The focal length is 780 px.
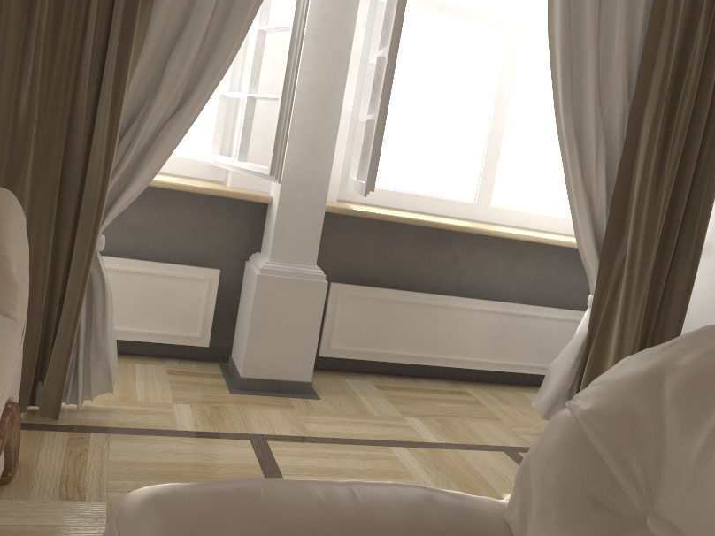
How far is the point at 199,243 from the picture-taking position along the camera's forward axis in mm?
3507

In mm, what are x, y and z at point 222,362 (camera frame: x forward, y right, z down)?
(3603, -614, 429)

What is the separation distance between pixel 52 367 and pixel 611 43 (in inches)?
95.3

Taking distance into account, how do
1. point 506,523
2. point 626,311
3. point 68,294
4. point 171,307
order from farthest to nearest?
point 171,307 > point 626,311 > point 68,294 > point 506,523

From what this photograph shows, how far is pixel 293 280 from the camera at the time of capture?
127 inches

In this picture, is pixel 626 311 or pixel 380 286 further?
pixel 380 286

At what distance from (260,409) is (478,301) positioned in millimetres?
1284

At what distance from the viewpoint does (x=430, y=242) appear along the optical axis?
151 inches

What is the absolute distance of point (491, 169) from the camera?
3966mm

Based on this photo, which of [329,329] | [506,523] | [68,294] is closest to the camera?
[506,523]

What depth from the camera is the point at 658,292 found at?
334 centimetres

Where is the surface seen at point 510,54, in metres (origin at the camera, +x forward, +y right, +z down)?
(3.87, 0.76, -1.07)

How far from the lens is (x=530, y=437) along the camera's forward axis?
10.8 feet

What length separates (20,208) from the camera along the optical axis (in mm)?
2191

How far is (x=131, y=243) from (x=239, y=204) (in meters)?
0.50

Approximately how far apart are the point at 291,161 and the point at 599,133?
4.11 feet

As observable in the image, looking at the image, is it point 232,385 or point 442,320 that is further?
point 442,320

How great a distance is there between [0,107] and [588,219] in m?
2.21

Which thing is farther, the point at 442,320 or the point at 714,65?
the point at 442,320

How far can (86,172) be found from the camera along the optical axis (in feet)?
8.57

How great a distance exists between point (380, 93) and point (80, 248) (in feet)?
4.14

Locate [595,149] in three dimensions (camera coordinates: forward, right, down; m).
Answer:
(3.15, 0.96, -0.48)

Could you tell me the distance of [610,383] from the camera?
1.12 metres
